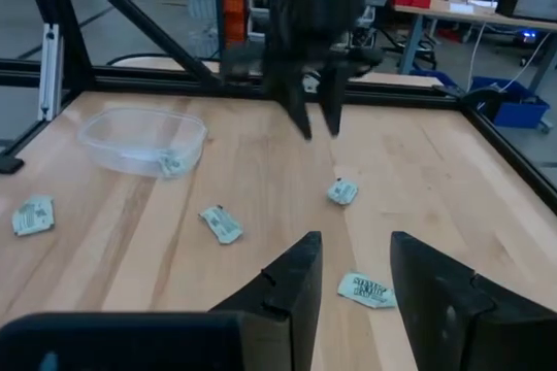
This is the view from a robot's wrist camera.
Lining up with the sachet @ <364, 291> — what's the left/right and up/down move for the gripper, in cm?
3.0 right; 15.3 down

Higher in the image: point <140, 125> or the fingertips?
point <140, 125>

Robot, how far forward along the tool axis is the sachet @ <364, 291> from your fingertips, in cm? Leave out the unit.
17.4

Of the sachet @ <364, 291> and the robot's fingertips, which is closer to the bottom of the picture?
the sachet @ <364, 291>

